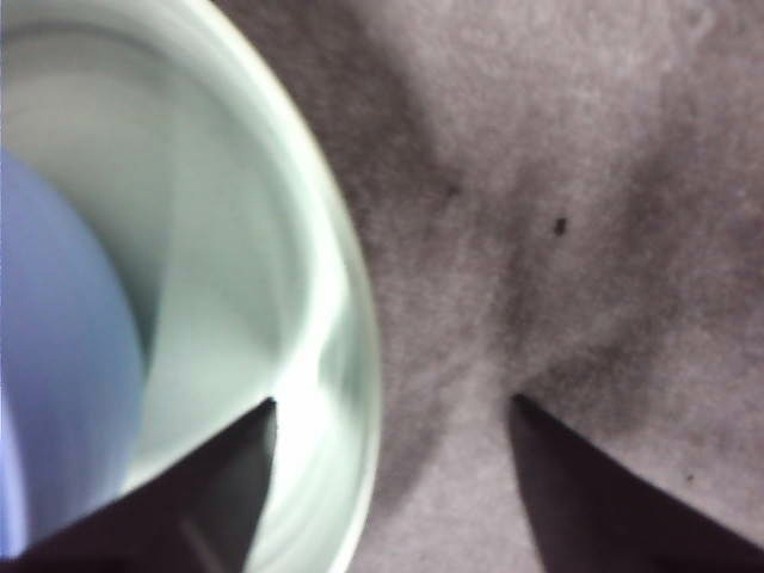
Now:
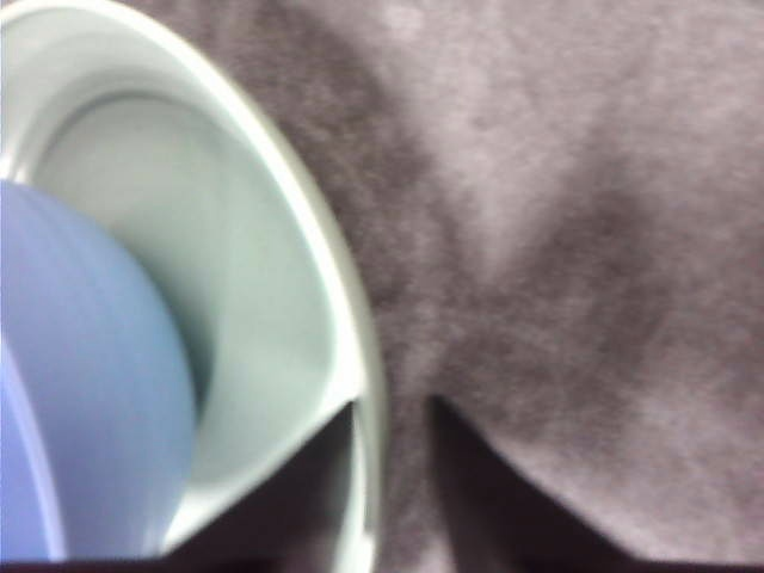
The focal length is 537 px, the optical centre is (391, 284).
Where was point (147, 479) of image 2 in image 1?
out of view
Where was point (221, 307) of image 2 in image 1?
out of view
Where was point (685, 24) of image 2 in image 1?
out of view
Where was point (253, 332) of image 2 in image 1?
out of view
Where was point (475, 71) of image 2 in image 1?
out of view
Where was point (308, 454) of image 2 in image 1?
on the gripper
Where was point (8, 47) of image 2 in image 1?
out of view
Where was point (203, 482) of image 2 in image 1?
out of view
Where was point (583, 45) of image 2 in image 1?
out of view
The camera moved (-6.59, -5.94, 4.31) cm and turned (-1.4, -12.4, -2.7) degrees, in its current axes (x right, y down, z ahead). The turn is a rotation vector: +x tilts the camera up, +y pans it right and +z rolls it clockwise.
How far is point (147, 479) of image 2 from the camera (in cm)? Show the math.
Match in image 1: out of view, so can't triangulate
Estimated depth ≈ 11.6 cm
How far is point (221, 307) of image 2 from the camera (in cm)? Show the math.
Match in image 1: out of view, so can't triangulate
Estimated depth ≈ 14.5 cm
